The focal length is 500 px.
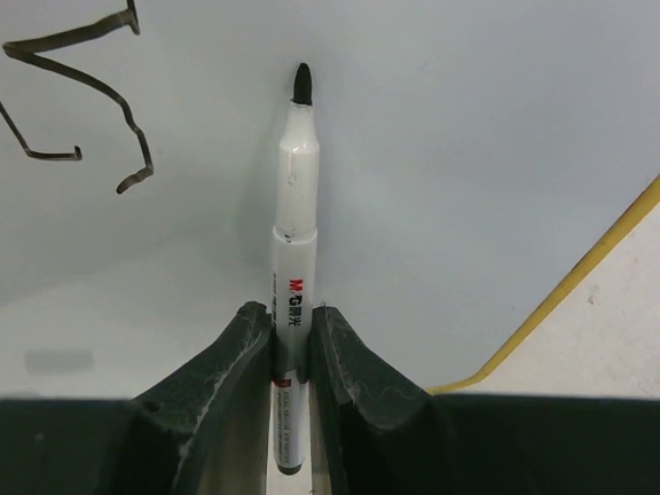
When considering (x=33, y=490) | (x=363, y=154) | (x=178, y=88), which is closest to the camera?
(x=33, y=490)

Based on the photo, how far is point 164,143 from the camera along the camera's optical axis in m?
0.101

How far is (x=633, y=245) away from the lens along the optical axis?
0.988ft

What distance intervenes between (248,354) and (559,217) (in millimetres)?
109

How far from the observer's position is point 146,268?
0.142 metres

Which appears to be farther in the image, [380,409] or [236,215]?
[236,215]

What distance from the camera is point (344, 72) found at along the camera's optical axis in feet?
0.311

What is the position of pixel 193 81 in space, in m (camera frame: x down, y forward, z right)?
(-0.030, 0.090, -0.025)

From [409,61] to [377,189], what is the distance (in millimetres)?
38

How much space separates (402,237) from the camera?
15.0 cm

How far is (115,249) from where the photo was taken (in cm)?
13.1

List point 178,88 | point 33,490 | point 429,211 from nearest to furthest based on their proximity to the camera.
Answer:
1. point 33,490
2. point 178,88
3. point 429,211

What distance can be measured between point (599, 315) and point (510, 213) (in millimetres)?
188

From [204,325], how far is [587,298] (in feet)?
0.748

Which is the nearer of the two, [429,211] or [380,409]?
[380,409]

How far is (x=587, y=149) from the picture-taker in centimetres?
13.1

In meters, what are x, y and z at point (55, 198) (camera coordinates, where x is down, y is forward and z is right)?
(-0.011, 0.112, -0.064)

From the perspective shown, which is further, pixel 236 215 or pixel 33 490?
pixel 236 215

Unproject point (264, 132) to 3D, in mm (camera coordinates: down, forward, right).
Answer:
(-24, 103, -14)

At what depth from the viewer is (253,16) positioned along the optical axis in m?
0.081

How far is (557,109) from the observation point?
117 mm

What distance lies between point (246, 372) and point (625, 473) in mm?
66
